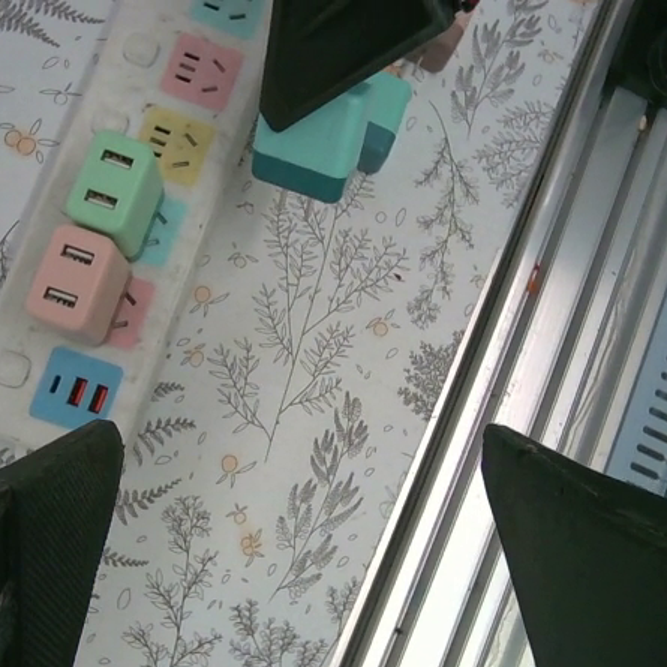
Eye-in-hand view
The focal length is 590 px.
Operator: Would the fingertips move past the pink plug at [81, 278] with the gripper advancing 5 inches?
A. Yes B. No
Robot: A
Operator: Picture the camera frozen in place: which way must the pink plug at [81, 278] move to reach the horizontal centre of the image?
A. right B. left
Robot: A
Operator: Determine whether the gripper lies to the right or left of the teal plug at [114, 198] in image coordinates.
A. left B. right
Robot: B
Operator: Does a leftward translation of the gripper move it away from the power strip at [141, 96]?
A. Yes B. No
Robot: B
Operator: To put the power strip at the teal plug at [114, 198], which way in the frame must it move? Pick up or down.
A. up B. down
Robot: B
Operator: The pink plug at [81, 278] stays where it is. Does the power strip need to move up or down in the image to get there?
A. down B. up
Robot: A
